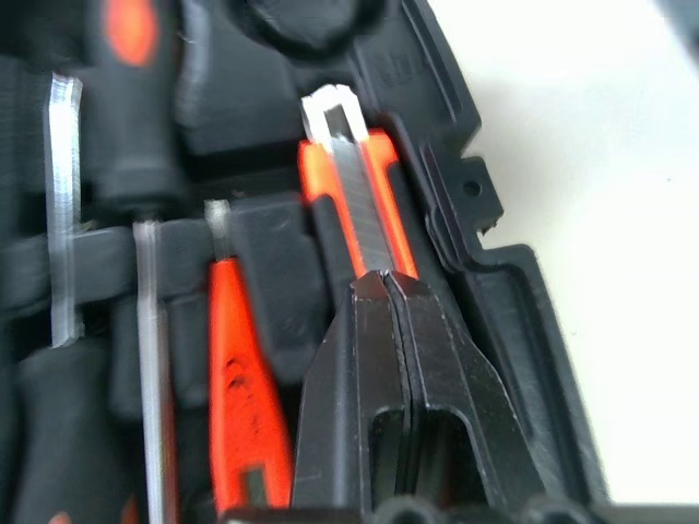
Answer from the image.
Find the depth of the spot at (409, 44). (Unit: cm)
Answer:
14.7 cm
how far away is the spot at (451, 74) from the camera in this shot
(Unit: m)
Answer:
0.138 m
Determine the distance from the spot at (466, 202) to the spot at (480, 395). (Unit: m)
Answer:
0.071 m
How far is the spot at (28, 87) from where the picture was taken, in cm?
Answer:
13.6 cm
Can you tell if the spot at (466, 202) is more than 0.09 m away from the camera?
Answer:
yes
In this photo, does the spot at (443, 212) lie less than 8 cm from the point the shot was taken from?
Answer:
no
